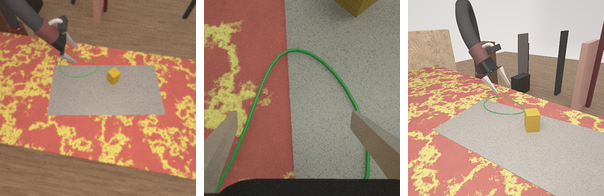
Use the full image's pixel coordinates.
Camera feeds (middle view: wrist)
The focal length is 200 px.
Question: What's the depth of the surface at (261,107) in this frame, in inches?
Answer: around 9 inches

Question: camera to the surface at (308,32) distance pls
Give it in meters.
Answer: around 0.26 meters

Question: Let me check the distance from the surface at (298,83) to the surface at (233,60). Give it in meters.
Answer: around 0.09 meters

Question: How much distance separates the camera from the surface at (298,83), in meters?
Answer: around 0.24 meters

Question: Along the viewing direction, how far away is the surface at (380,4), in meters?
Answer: around 0.28 meters

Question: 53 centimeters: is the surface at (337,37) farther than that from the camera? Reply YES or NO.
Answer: NO

